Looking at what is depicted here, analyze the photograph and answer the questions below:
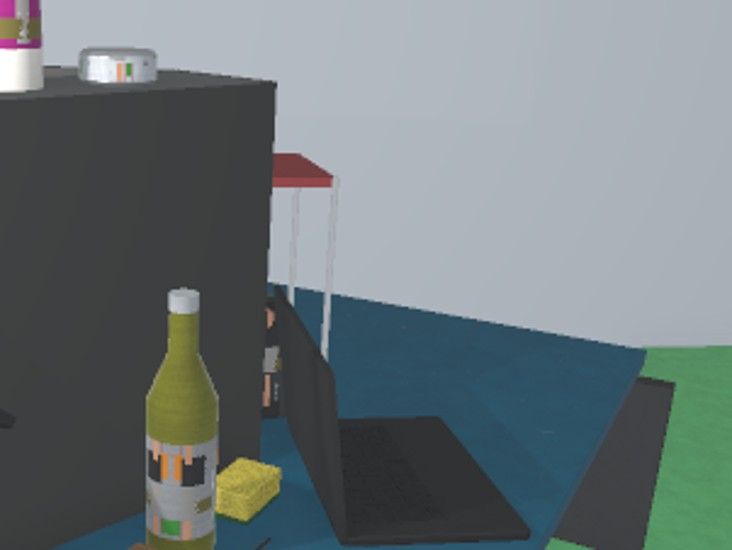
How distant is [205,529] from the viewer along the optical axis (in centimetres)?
105.3

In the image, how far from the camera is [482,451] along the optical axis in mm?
1419

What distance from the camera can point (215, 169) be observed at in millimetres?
1138

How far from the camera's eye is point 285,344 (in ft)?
4.40

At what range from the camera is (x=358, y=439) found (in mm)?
1391

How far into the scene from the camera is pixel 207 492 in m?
1.04

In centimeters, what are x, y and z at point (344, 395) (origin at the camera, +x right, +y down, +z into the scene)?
(-3.3, 18.6, 157.4)

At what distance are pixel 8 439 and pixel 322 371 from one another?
34.0 centimetres

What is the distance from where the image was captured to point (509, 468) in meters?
1.37

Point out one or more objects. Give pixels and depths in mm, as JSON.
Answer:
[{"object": "laptop", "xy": [385, 461], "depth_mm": 1332}, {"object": "can", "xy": [117, 66], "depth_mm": 1062}, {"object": "sponge", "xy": [246, 490], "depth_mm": 1164}, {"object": "bottle", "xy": [183, 444], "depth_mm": 1010}]

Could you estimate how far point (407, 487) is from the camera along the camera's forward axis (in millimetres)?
1264

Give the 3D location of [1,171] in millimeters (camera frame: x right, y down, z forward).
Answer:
(-341, -99, 925)
